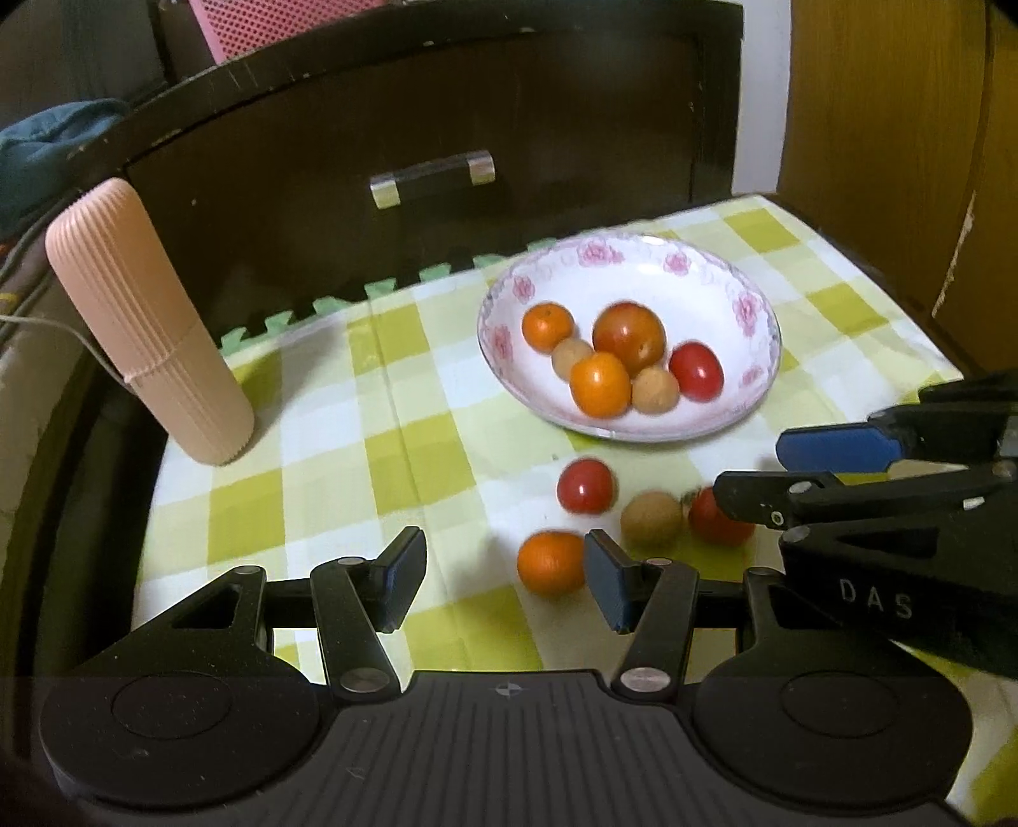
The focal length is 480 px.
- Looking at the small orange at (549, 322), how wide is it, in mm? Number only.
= 32
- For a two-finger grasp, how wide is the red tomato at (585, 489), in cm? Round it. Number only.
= 3
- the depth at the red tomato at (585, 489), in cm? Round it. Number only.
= 22
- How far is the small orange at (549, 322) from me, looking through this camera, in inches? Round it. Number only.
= 11
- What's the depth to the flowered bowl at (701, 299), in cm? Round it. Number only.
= 30
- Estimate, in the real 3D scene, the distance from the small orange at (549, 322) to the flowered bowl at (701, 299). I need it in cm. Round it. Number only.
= 12
